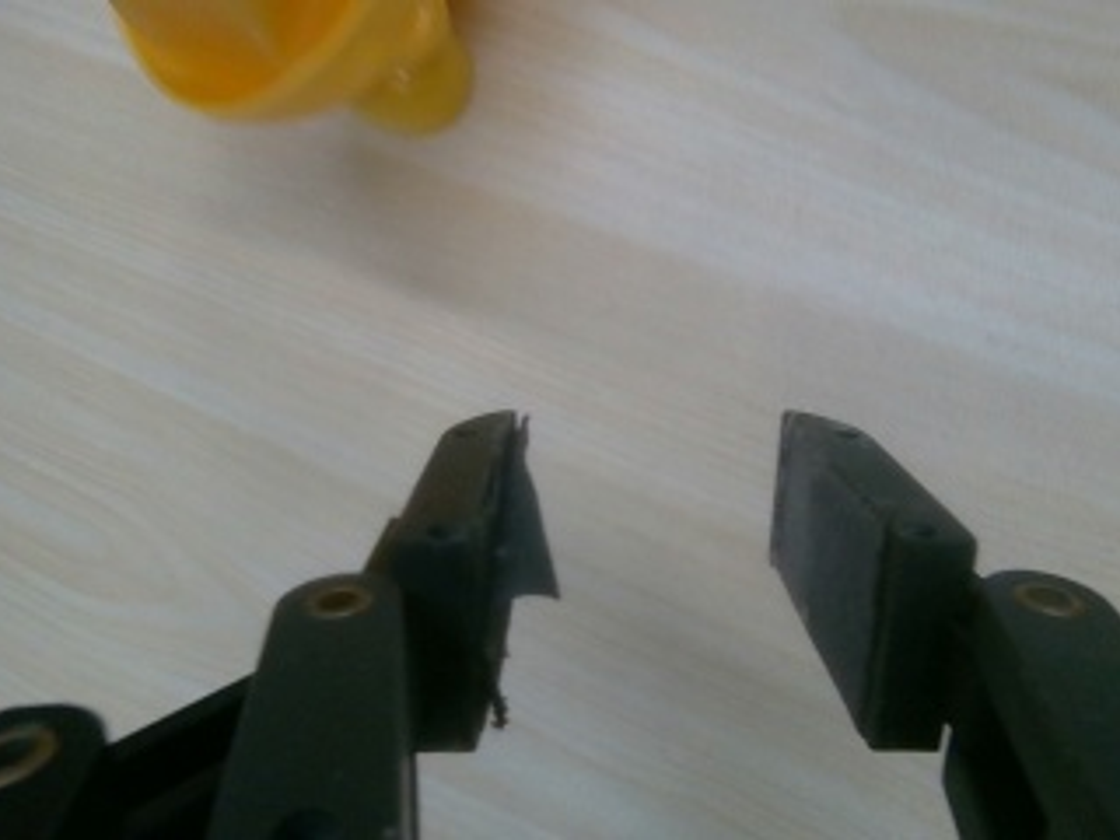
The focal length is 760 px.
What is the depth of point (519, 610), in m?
0.189
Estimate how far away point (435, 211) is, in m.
0.193
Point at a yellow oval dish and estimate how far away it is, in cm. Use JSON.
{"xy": [253, 61], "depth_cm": 14.8}
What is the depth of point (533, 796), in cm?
18.7
